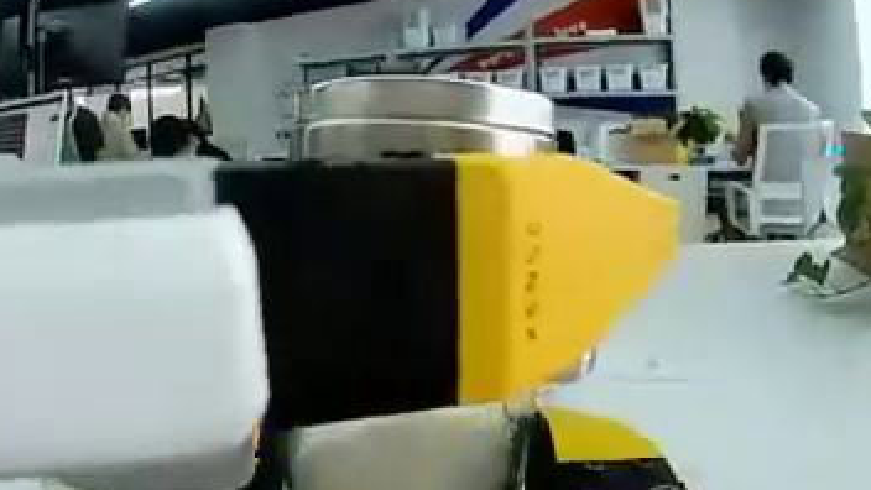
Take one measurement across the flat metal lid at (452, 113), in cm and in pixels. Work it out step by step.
Actual span ≈ 4.4 cm
Opposite edges: (299, 121), (553, 109)
Span in the image = √((553 - 299)² + (121 - 109)²) = 254 px
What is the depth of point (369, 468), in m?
0.082
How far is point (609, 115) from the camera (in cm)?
462.4
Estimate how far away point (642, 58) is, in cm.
454.9
